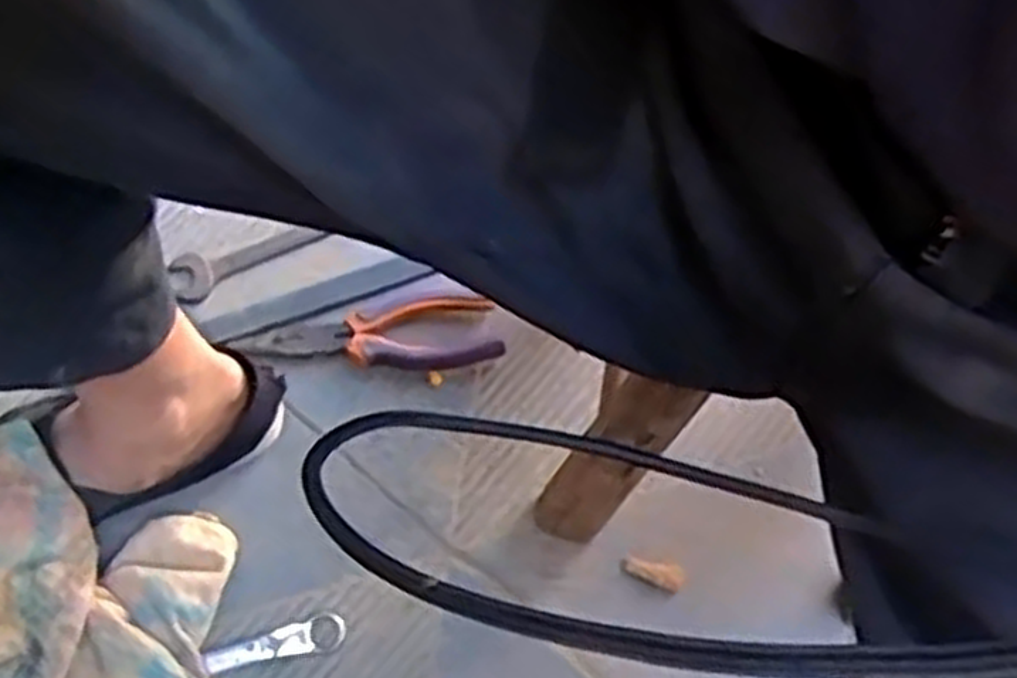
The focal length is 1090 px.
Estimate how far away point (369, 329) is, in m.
0.740
